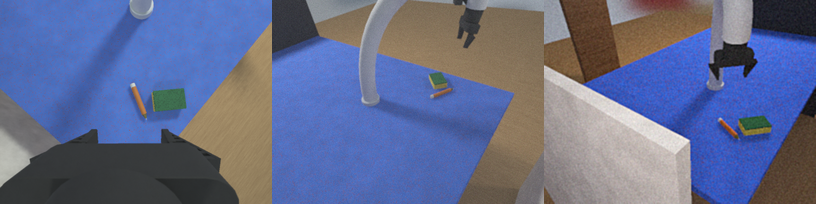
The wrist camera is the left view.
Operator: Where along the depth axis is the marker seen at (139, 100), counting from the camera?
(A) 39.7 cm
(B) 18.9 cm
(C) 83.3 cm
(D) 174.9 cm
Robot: (A) 39.7 cm
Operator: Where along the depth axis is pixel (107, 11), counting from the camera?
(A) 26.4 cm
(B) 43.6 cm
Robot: (B) 43.6 cm
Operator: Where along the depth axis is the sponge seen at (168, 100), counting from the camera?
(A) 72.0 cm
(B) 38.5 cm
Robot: (B) 38.5 cm
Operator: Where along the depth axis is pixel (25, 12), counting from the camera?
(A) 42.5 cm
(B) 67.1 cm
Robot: (A) 42.5 cm
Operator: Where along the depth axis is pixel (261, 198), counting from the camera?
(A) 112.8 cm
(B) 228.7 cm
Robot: (A) 112.8 cm
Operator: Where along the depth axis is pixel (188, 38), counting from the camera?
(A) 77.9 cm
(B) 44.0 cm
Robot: (B) 44.0 cm
